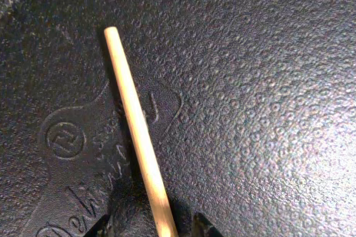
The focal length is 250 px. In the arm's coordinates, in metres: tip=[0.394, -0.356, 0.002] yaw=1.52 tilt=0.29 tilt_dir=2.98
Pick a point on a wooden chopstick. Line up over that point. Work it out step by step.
Wooden chopstick: pixel (135, 126)
Spot straight below the gripper: (152, 226)
Gap right in the picture ~ -0.007 m
Gap up in the picture ~ 0.039 m
Picture right, in the arm's axes = (cos(yaw), sin(yaw)) = (cos(1.52), sin(1.52)) = (0.051, 0.999)
Picture up, in the arm's axes = (-sin(yaw), cos(yaw)) = (-0.999, 0.051)
Move = gap right * picture right + gap up * picture up = -0.007 * (0.051, 0.999) + 0.039 * (-0.999, 0.051) = (-0.039, -0.005) m
New position = tip + move = (0.394, -0.356) + (-0.039, -0.005) = (0.355, -0.361) m
Distance to move = sqrt((-0.039)**2 + (-0.005)**2) = 0.039 m
Already lined up (within 0.02 m)? 0.039 >= 0.02, so no
